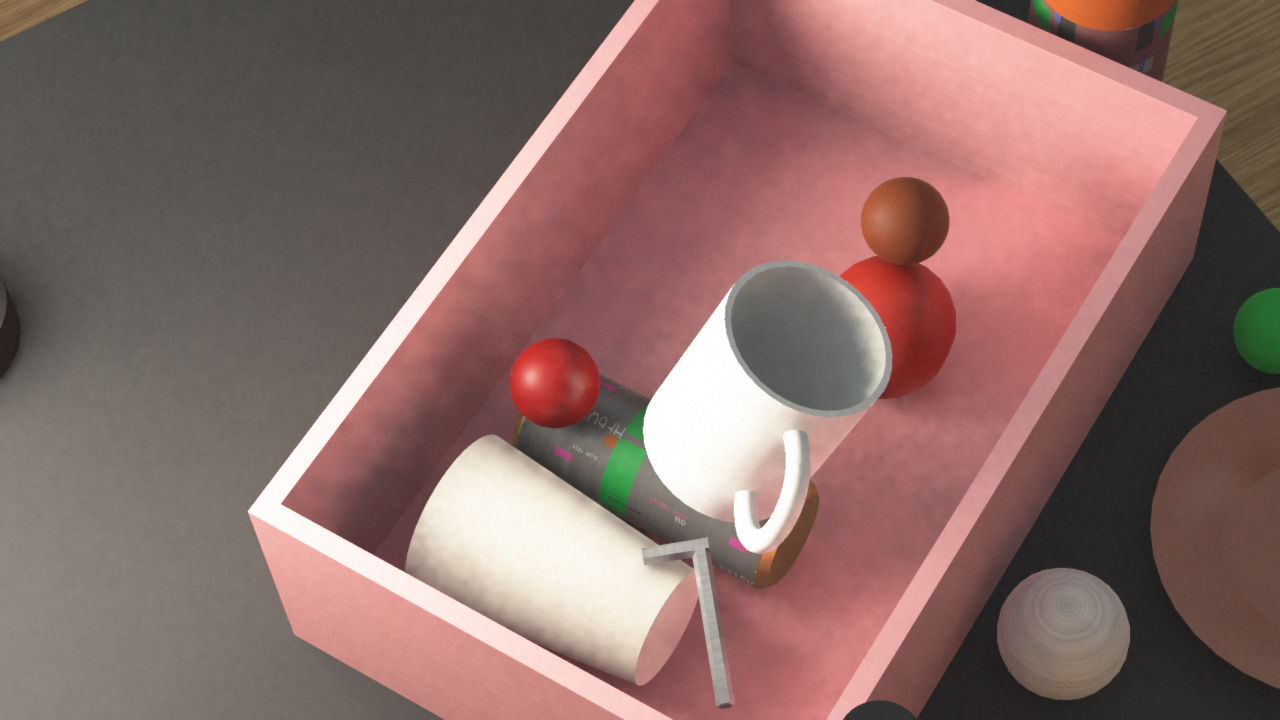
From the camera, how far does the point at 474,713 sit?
1161mm

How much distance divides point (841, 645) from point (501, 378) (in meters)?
0.209

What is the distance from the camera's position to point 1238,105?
2.070m

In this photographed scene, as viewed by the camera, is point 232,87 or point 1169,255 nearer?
point 1169,255

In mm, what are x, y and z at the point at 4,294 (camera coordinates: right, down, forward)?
(-301, -31, 1281)

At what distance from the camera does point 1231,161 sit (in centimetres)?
204.4

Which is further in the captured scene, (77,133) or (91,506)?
(77,133)

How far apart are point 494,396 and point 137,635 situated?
0.198 metres

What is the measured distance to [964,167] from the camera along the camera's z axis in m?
1.324

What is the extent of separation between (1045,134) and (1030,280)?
0.072 meters

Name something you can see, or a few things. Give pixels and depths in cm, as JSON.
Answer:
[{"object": "ball", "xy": [1063, 633], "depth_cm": 114.0}]

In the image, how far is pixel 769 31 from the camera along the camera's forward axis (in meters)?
1.325

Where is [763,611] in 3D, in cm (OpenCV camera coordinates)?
(5.5, 11.2, 120.9)

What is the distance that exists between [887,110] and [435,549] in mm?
333

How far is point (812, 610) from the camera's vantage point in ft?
3.963

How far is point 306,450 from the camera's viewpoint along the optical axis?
1.128 metres

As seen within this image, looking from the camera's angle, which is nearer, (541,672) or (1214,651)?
(541,672)

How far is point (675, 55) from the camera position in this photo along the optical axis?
4.233 ft
